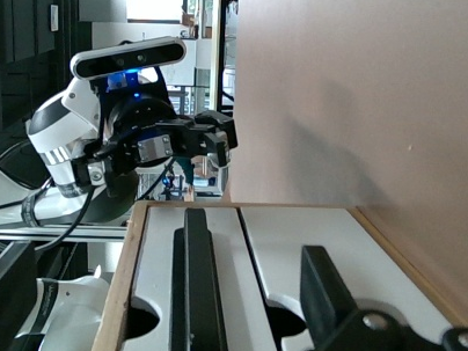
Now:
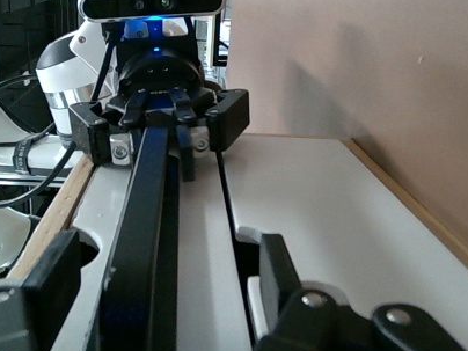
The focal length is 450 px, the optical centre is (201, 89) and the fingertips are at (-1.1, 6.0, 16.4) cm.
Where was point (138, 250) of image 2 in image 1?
[208, 318]
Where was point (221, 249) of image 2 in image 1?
[257, 315]
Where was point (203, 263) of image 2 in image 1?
[244, 323]
